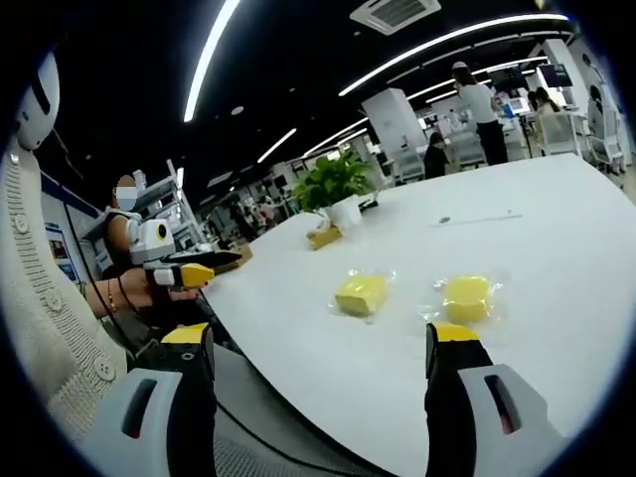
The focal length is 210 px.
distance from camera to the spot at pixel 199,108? approx. 2372mm
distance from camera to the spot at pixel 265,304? approx. 598mm
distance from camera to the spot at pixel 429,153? approx. 2365mm
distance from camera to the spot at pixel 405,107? approx. 4306mm
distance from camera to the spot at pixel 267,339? approx. 427mm
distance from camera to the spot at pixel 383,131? approx. 4767mm
